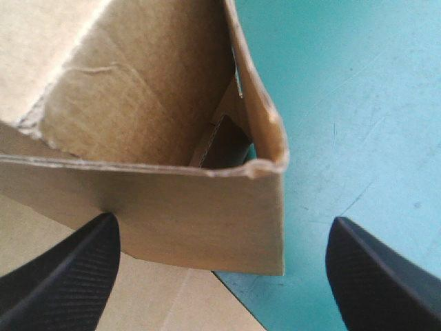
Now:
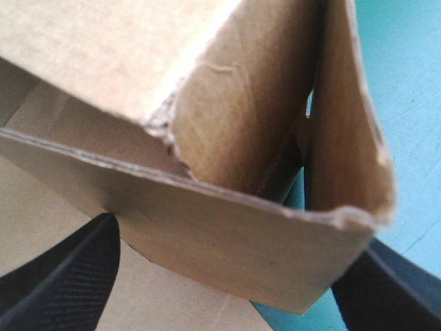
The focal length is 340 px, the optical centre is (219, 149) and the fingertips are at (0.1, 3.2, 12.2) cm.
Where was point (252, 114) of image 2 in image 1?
[154, 102]
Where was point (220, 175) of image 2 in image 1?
[124, 159]
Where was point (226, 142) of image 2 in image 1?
[123, 130]
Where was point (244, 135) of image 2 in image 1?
[148, 122]
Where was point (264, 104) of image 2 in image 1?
[168, 92]
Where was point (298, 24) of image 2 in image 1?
[189, 17]
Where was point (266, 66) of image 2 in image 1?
[157, 59]
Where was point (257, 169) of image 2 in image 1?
[179, 150]
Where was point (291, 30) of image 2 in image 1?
[181, 24]
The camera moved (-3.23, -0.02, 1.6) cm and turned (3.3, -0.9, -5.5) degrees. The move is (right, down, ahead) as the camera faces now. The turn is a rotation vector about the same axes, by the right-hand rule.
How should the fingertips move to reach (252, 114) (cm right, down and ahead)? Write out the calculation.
In image 1: (154, 102)
Lens distortion: small
Without the rotation = (154, 102) rotated by (-3.3, 0.9, 5.5) degrees = (164, 116)
Shift in x = 164 − 252 = -88 px
Pixels from centre = 164 − 219 = -55 px
Depth = (focal length × move right − pixels from centre × move ahead) ÷ shift = (340 × (-3.23) − (-55) × 1.6) ÷ (-88) = (-1098.2 − (-88)) ÷ (-88) = -1010.2 ÷ (-88) = 11.5 cm
Right of the camera = (x − centre x) × depth ÷ focal length = (252 − 219) × 11.5 ÷ 340 = 1.1 cm
Down from the camera = (y − centre y) × depth ÷ focal length = (114 − 149) × 11.5 ÷ 340 = -1.2 cm
Offset = (right, down, depth) − fingertips = (1.1, -1.2, 11.5) − (0.1, 3.2, 12.2) = (1.0, -4.4, -0.7) cm
Would the fingertips close on that exact spot? no
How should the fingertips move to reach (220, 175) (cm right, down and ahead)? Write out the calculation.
In image 1: (124, 159)
Lens distortion: small
Without the rotation = (124, 159) rotated by (-3.3, 0.9, 5.5) degrees = (128, 170)
Shift in x = 128 − 220 = -92 px
Pixels from centre = 128 − 219 = -91 px
Depth = (focal length × move right − pixels from centre × move ahead) ÷ shift = (340 × (-3.23) − (-91) × 1.6) ÷ (-92) = (-1098.2 − (-145.6)) ÷ (-92) = -952.6 ÷ (-92) = 10.4 cm
Right of the camera = (x − centre x) × depth ÷ focal length = (220 − 219) × 10.4 ÷ 340 = 0.0 cm
Down from the camera = (y − centre y) × depth ÷ focal length = (175 − 149) × 10.4 ÷ 340 = 0.8 cm
Offset = (right, down, depth) − fingertips = (0.0, 0.8, 10.4) − (0.1, 3.2, 12.2) = (-0.1, -2.4, -1.8) cm
Would the fingertips close on that exact spot? no
